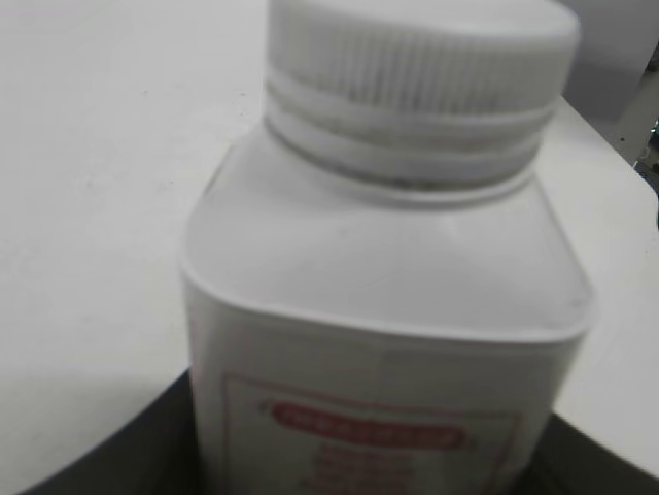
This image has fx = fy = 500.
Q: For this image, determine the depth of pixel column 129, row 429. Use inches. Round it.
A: 3 in.
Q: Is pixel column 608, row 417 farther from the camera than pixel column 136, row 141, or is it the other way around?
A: Pixel column 136, row 141.
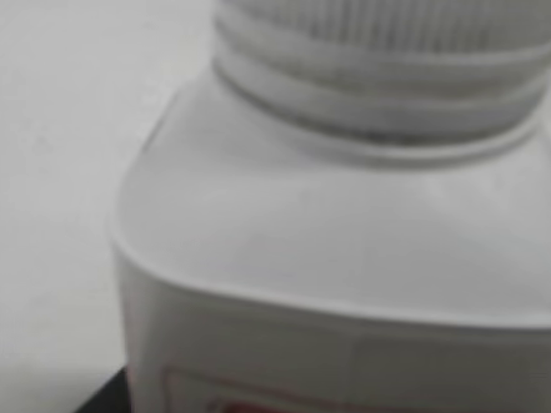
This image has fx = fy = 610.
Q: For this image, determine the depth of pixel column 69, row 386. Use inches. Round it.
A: 6 in.
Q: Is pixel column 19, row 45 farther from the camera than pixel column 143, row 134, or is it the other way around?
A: Pixel column 19, row 45.
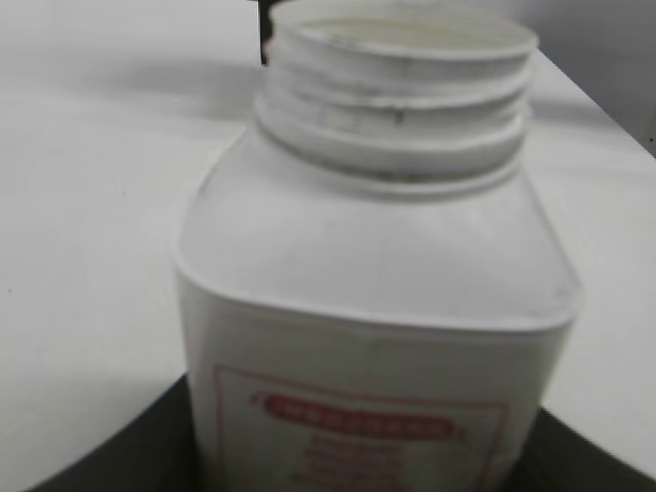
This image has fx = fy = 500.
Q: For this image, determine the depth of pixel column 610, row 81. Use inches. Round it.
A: 25 in.
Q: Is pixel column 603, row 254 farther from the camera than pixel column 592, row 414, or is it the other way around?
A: Pixel column 603, row 254.
